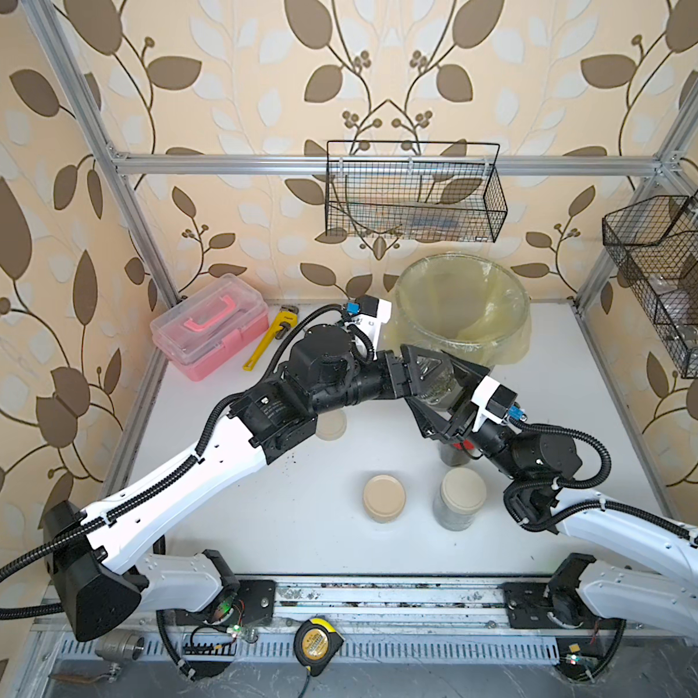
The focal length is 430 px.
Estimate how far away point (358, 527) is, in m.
0.852
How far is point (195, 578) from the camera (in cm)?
59.4
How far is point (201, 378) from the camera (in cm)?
107.6
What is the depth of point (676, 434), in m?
0.900
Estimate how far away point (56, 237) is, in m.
0.796
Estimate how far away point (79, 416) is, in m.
0.867
